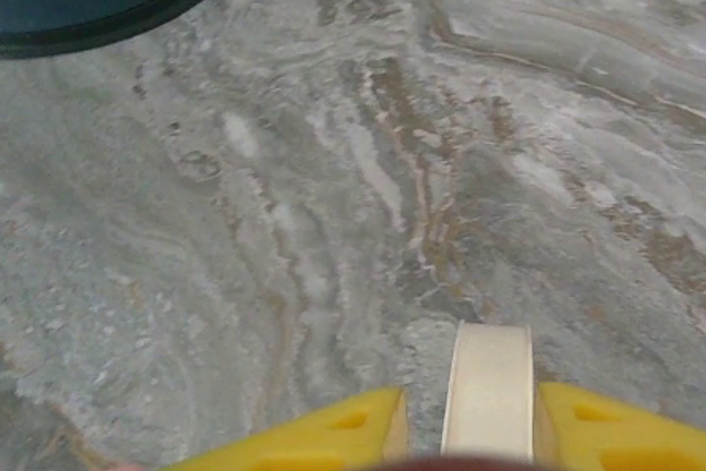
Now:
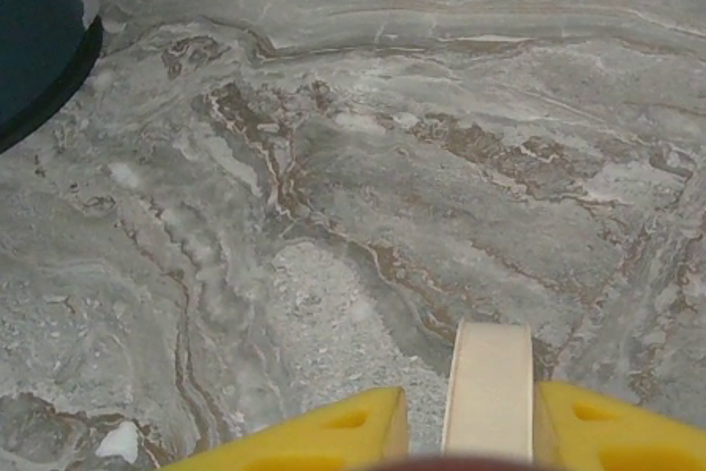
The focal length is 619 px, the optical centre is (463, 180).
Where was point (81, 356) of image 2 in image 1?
[133, 376]
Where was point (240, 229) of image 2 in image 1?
[368, 271]
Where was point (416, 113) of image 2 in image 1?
[614, 189]
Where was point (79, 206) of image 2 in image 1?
[176, 157]
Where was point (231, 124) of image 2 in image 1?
[383, 115]
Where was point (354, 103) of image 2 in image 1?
[540, 146]
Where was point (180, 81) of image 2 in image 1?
[332, 32]
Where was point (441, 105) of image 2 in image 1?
[647, 190]
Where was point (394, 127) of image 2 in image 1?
[584, 199]
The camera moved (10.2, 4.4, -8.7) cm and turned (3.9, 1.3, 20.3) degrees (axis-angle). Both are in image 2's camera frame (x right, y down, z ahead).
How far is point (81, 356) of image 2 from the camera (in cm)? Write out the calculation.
In image 1: (133, 376)
Lens distortion: small
Without the rotation = (133, 376) rotated by (-3.9, -1.3, -20.3) degrees = (205, 536)
Parallax in y = 536 - 356 = 180 px
Pixels from centre = 536 - 180 = 356 px
Depth = (focal length * move down - pixels from centre * move ahead) / parallax = (619 * 4.4 - 356 * (-8.7)) / 180 = (2723.6 - (-3097.2)) / 180 = 5820.8 / 180 = 32.3 cm
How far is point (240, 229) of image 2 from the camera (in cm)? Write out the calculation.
In image 1: (368, 271)
Lens distortion: small
Without the rotation = (368, 271) rotated by (-3.9, -1.3, -20.3) degrees = (398, 344)
Parallax in x = 398 - 240 = 158 px
Pixels from centre = 398 - 463 = -65 px
Depth = (focal length * move right - pixels from centre * move ahead) / parallax = (619 * 10.2 - (-65) * (-8.7)) / 158 = (6313.8 - 565.5) / 158 = 5748.3 / 158 = 36.4 cm
